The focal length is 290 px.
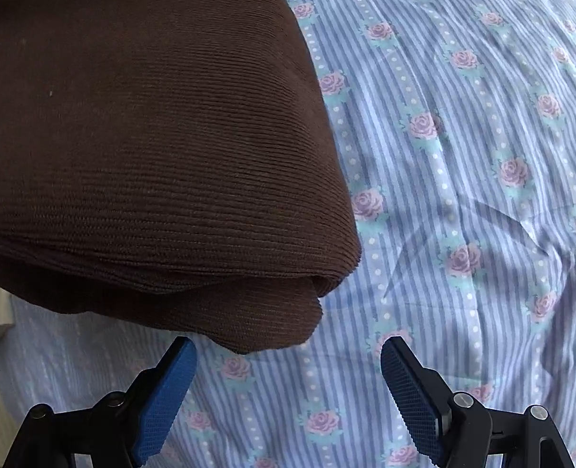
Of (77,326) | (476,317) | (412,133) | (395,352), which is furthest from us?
(77,326)

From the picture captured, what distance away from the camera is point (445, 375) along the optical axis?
0.459 ft

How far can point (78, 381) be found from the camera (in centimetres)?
23.8

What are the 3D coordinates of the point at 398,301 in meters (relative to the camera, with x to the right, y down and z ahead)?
(0.063, 0.038, 0.154)

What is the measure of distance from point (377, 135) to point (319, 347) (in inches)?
5.29

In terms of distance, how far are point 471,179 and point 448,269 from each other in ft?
0.18

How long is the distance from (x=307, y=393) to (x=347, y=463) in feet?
0.21

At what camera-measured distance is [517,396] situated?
0.12 m

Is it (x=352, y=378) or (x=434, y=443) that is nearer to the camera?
(x=434, y=443)

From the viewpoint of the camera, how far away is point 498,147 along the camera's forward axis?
0.465 ft

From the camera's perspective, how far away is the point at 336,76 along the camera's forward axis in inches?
7.00

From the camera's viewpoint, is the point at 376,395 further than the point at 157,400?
Yes

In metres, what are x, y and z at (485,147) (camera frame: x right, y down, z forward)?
(0.122, -0.056, 0.145)

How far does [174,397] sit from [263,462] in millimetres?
143

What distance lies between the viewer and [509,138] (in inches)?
5.44

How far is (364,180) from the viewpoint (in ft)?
0.55

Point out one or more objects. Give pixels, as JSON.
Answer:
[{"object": "pants", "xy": [117, 136]}]

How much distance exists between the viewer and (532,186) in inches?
5.16
